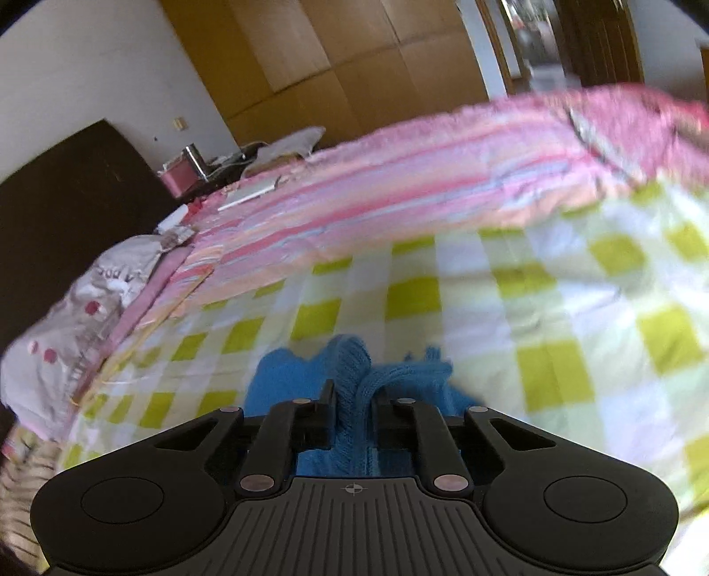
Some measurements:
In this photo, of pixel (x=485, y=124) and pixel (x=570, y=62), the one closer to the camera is pixel (x=485, y=124).
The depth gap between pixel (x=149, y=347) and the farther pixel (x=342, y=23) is 882 millimetres.
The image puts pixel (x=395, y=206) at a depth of 509 millimetres.
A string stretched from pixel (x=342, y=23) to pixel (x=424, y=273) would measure 1927 millimetres.
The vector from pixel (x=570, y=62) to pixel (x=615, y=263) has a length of 3660 millimetres.
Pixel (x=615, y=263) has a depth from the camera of 243 millimetres.
